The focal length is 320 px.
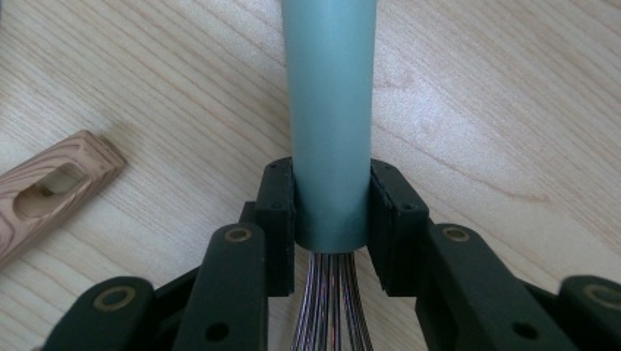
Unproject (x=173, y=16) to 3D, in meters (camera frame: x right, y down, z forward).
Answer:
(-0.041, -0.048, 0.095)

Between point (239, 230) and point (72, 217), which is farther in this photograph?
point (72, 217)

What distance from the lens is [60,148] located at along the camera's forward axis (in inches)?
3.61

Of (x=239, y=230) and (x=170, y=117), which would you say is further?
(x=170, y=117)

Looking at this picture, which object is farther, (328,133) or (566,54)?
(566,54)

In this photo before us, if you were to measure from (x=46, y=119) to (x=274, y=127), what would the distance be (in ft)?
0.242

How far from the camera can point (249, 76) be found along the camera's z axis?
9.9cm

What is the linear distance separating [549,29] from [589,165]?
0.048 meters

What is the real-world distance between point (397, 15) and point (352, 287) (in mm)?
81

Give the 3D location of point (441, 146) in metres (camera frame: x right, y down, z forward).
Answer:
(0.044, -0.009, 0.106)

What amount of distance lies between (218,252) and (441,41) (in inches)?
3.47

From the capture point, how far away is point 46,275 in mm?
116

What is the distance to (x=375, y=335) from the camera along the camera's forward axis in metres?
0.124

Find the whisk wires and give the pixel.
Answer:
(330,307)

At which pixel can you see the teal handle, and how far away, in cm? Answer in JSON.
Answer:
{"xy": [330, 110], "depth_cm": 7.3}

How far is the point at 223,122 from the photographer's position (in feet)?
0.337

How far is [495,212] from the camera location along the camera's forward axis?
4.40 inches

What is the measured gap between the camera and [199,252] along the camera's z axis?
11.4 cm

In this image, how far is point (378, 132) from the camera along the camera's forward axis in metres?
0.104
